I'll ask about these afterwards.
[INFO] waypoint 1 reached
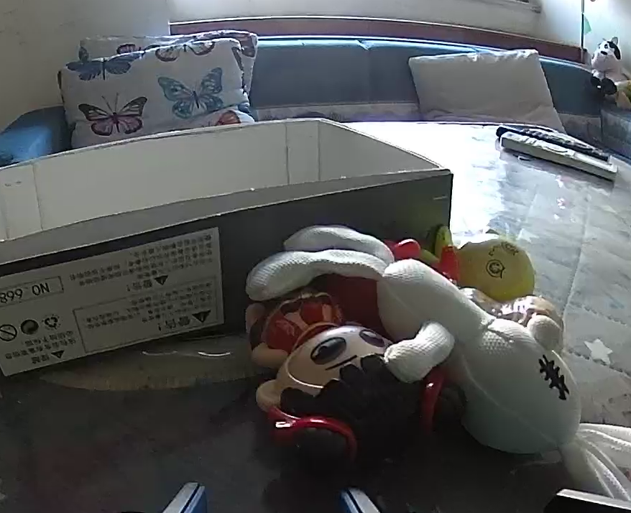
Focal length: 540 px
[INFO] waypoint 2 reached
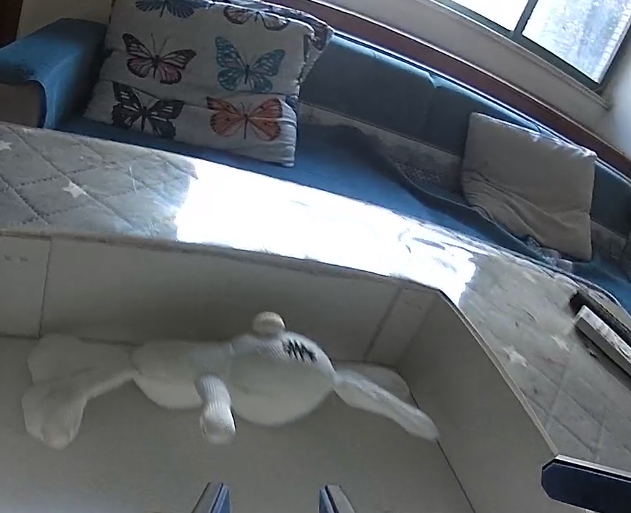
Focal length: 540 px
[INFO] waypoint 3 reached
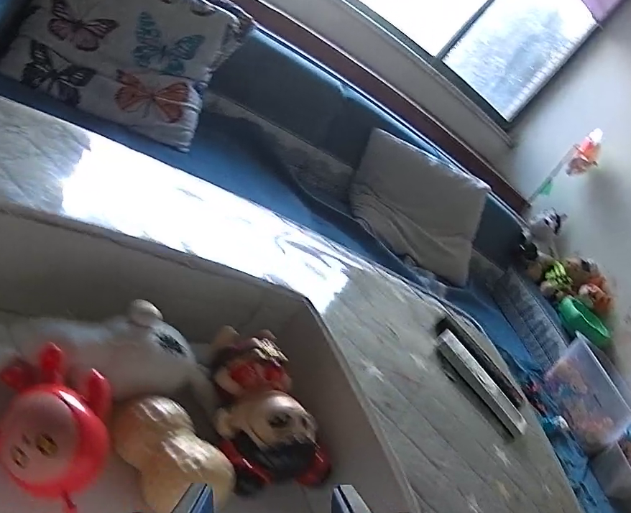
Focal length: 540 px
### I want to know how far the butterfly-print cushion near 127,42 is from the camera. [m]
1.380 metres

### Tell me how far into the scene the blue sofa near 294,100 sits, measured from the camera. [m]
1.889 metres

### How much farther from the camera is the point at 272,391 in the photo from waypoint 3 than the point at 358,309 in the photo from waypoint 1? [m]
0.064 metres

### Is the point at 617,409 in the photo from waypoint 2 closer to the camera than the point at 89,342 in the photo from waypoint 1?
No

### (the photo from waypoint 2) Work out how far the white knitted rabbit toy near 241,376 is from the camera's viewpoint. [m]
0.246 metres

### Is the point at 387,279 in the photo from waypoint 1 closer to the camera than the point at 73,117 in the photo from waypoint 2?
Yes

